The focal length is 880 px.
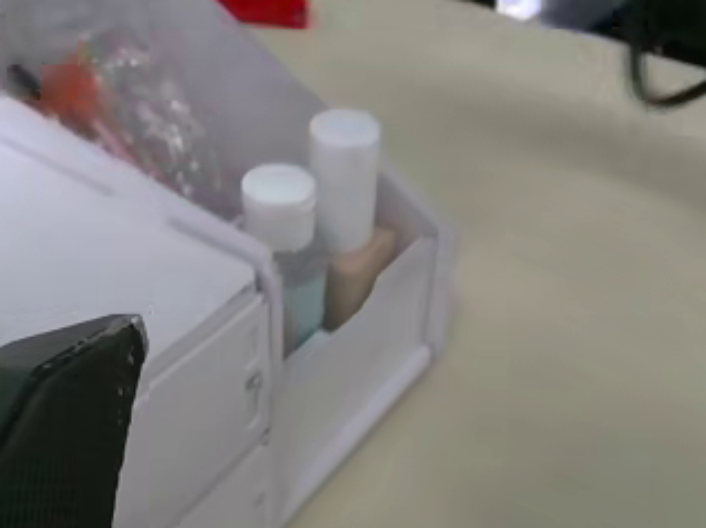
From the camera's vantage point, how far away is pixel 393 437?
1.152 feet

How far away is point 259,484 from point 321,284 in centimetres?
6.7

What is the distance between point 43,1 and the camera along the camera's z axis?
0.349 meters

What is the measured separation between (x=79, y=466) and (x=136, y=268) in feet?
0.517

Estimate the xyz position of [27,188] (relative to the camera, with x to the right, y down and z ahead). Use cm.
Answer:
(-9.7, -2.3, 26.3)

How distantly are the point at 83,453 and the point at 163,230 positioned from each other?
0.167m

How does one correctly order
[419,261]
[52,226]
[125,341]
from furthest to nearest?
[419,261], [52,226], [125,341]

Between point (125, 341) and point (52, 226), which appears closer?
point (125, 341)

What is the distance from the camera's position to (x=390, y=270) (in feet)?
1.011

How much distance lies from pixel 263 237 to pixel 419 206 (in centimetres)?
7.8

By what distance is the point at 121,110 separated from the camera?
0.381m

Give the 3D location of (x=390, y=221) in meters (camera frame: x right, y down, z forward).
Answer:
(0.014, -0.016, 0.332)

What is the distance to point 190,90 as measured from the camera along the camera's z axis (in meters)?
0.358

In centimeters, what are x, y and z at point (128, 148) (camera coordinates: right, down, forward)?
(-9.8, -5.1, 38.7)

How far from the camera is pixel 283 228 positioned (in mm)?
270

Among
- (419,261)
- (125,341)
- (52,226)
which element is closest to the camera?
(125,341)

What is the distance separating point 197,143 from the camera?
0.367 metres

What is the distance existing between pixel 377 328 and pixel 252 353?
8.8cm

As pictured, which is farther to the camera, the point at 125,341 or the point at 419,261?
the point at 419,261

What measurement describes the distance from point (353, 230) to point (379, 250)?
1.9 centimetres

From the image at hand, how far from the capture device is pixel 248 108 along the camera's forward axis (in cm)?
34.6

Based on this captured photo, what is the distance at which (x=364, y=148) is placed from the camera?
0.954 feet
